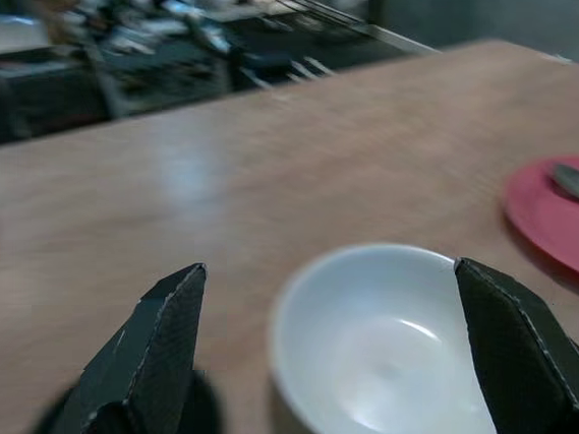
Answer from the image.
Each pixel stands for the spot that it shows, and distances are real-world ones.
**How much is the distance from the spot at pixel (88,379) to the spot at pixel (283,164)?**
40.3cm

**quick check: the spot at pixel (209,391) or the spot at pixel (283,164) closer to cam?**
the spot at pixel (209,391)

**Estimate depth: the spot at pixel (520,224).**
35.4cm

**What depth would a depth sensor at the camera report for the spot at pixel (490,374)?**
8.5cm

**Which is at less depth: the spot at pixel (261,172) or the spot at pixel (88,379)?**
the spot at pixel (88,379)

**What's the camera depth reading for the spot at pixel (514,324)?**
8.0cm

